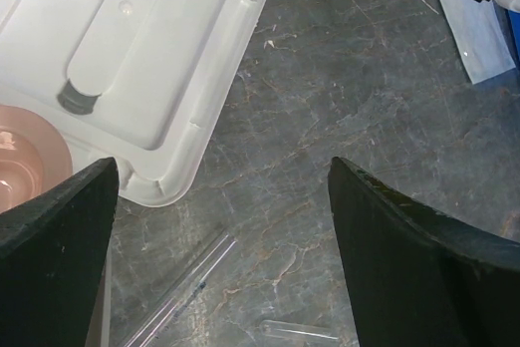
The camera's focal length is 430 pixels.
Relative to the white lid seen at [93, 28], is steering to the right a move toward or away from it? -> away from
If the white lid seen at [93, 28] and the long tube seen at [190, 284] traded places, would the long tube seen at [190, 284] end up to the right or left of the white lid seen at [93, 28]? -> left
